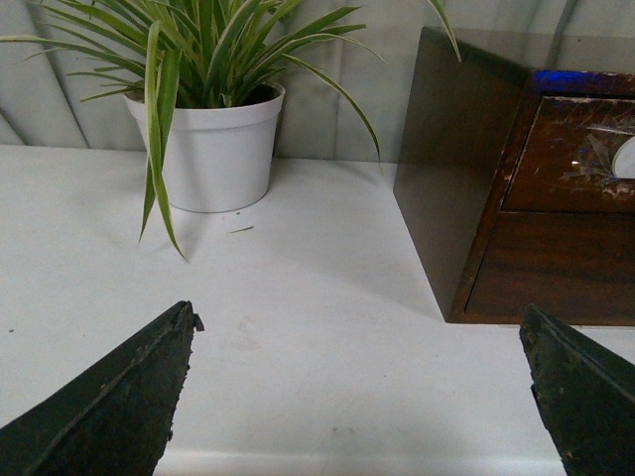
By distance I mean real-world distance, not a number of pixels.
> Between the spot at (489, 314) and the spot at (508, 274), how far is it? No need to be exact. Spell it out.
four centimetres
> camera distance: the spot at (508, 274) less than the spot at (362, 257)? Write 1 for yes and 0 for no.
1
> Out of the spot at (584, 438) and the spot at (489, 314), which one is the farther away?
the spot at (489, 314)
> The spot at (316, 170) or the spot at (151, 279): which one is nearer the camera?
the spot at (151, 279)
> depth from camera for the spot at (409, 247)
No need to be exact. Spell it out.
forty-four centimetres
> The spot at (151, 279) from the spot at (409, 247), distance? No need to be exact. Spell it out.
twenty-seven centimetres
